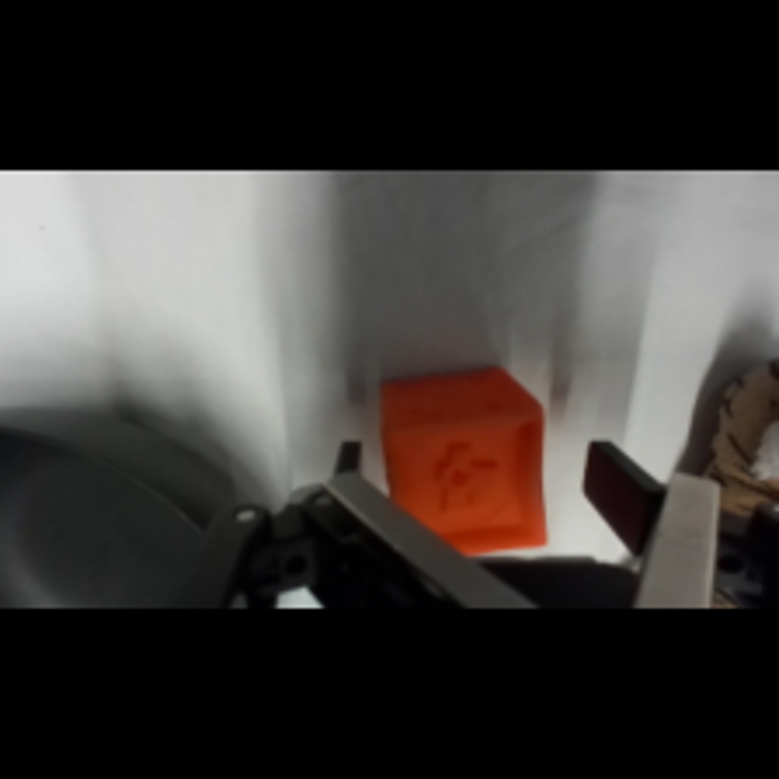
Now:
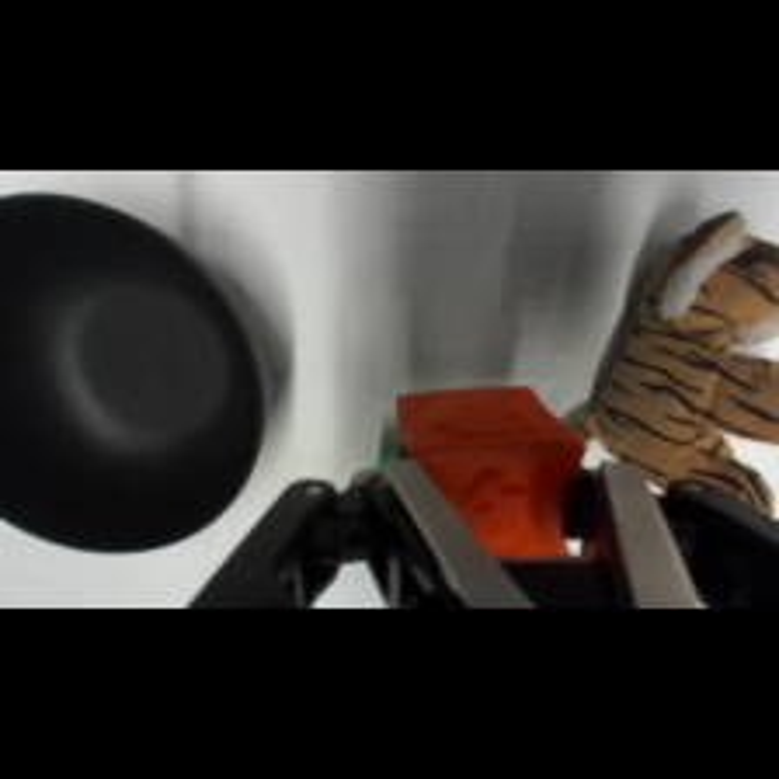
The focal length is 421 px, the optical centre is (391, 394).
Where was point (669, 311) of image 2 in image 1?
[772, 471]
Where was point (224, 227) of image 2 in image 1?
[190, 378]
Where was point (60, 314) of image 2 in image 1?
out of view
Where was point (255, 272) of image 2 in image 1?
[235, 427]
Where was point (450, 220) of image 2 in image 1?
[477, 351]
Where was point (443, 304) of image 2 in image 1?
hidden
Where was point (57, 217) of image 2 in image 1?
out of view
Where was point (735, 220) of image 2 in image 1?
out of view
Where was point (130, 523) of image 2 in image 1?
out of view
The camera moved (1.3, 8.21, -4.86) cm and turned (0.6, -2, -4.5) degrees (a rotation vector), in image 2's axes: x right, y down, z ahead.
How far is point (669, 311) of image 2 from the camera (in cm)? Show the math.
Match in image 1: (772, 471)
Lens distortion: small
Corrected for the turn = (772, 471) rotated by (-0.6, 2, 4.5) degrees = (793, 510)
Parallax in y = 510 − 311 = 199 px
Pixels from centre = 510 − 394 = 116 px
Depth = (focal length × move down − pixels from centre × move ahead) ÷ parallax = (421 × 8.21 − 116 × (-4.86)) ÷ 199 = (3456.41 − (-563.76)) ÷ 199 = 4020.17 ÷ 199 = 20.2 cm
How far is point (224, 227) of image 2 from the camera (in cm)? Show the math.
Match in image 1: (190, 378)
Lens distortion: small
Corrected for the turn = (190, 378) rotated by (-0.6, 2, 4.5) degrees = (210, 368)
Parallax in y = 368 − 227 = 141 px
Pixels from centre = 368 − 394 = -26 px
Depth = (focal length × move down − pixels from centre × move ahead) ÷ parallax = (421 × 8.21 − (-26) × (-4.86)) ÷ 141 = (3456.41 − 126.36) ÷ 141 = 3330.05 ÷ 141 = 23.6 cm
